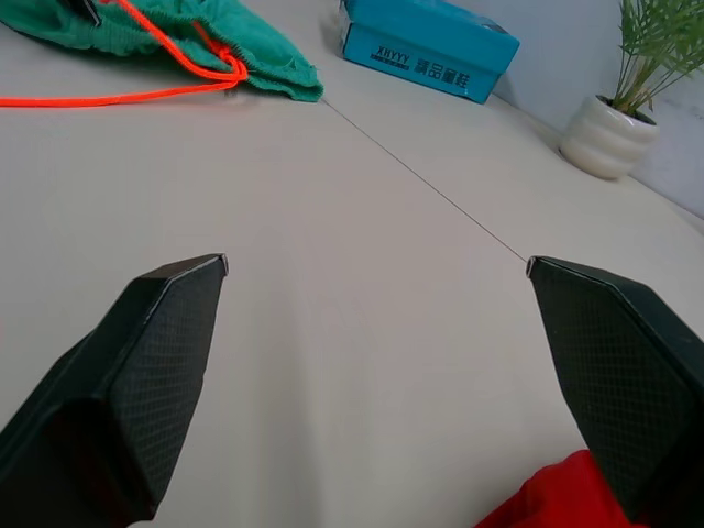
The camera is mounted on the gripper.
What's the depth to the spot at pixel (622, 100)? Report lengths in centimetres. It's roughly 54.4 centimetres from the lens.
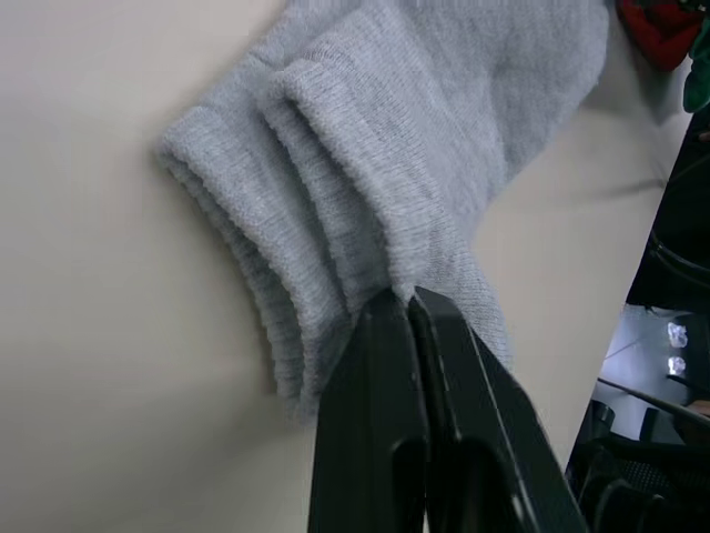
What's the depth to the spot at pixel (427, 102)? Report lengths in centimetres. It's roughly 11.3 centimetres from the lens.
